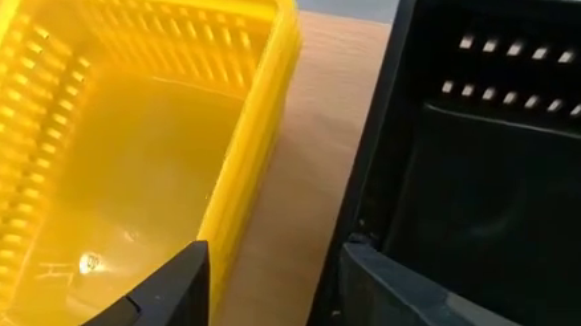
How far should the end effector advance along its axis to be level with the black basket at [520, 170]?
56mm.
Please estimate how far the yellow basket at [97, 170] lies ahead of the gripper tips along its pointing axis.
94mm.
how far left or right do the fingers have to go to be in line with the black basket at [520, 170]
Right by 96mm.
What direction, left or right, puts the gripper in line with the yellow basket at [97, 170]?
Left.
